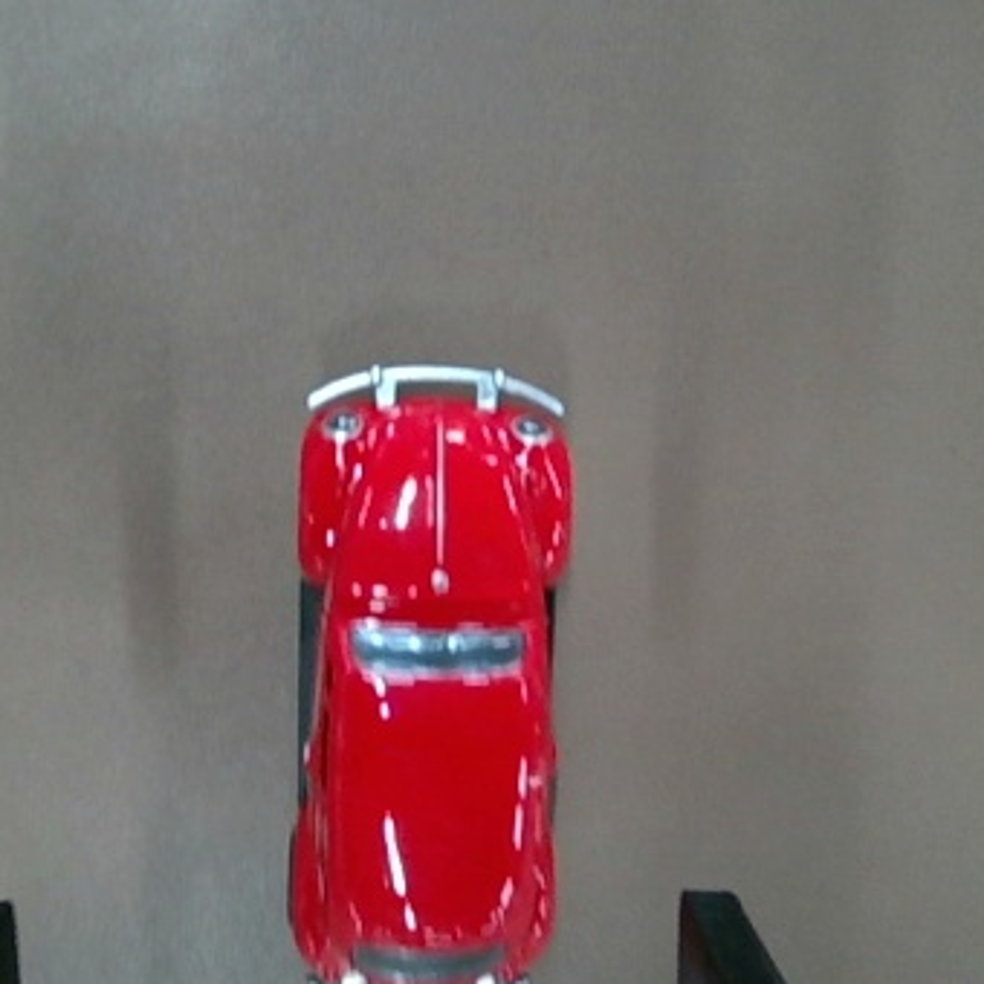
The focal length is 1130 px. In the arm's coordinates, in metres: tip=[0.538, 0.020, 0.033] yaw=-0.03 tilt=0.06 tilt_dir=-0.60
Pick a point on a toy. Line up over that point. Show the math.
Toy: pixel (423, 727)
Going straight down, the gripper lands at: (355, 899)
Error right in the image: about 0.011 m
Error up in the image: about 0.026 m
Image right, in the arm's axes = (cos(yaw), sin(yaw)) = (cos(-0.03), sin(-0.03)) = (1.000, -0.030)
Image up, in the arm's axes = (-sin(yaw), cos(yaw)) = (0.030, 1.000)
Move = error right * image right + error up * image up = 0.011 * (1.000, -0.030) + 0.026 * (0.030, 1.000) = (0.012, 0.026) m
Goal = tip + move = (0.538, 0.020) + (0.012, 0.026) = (0.550, 0.046) m
Distance to move = sqrt(0.012^2 + 0.026^2) = 0.029 m
Lined up to begin with (within 0.02 m)? 0.029 >= 0.02, so no
